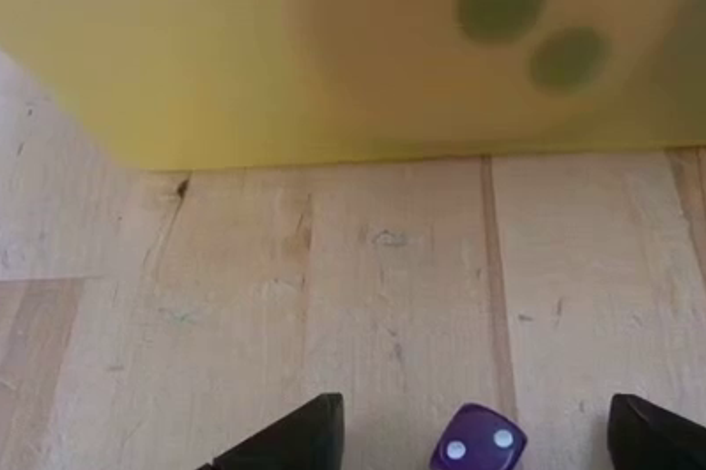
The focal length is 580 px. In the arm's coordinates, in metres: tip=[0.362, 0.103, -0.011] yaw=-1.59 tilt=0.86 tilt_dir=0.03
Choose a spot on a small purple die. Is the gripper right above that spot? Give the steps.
Small purple die: at (476, 451)
Spot straight below the gripper: (480, 416)
Gap right in the image ≈ -0.002 m
Gap up in the image ≈ -0.009 m
Image right, in the arm's axes = (cos(yaw), sin(yaw)) = (cos(-1.59), sin(-1.59)) = (-0.019, -1.000)
Image up, in the arm's axes = (-sin(yaw), cos(yaw)) = (1.000, -0.019)
Move = gap right × image right + gap up × image up = -0.002 × (-0.019, -1.000) + (-0.009) × (1.000, -0.019) = (-0.009, 0.002) m
New position = tip + move = (0.362, 0.103) + (-0.009, 0.002) = (0.353, 0.105) m
Length of the move = √((-0.009)² + 0.002²) = 0.009 m
Lined up (within 0.02 m)? 0.009 < 0.02, so yes
